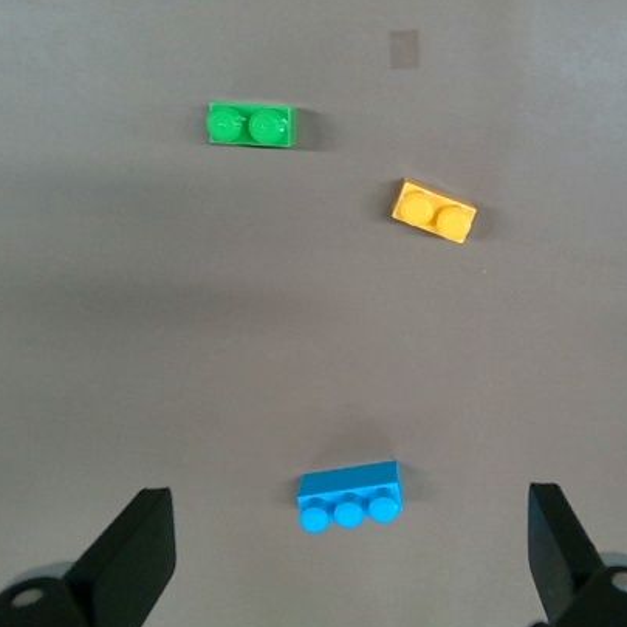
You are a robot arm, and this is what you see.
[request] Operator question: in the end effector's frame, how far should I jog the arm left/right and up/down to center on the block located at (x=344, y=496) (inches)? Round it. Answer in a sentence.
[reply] To center the block located at (x=344, y=496) on the tool axis, the gripper moves 1 inch left and 7 inches down.
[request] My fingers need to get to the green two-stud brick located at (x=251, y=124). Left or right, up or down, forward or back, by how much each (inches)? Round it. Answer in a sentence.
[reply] Reaching the green two-stud brick located at (x=251, y=124) means the fingers travel 4 inches left, 6 inches up and 12 inches forward.
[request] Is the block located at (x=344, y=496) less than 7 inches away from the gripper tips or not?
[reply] no
